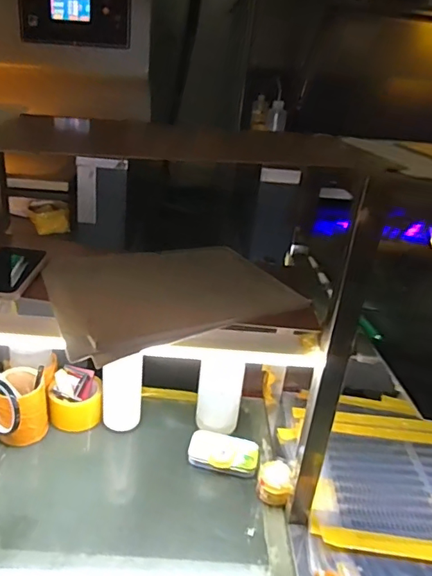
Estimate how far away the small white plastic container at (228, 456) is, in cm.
82.5
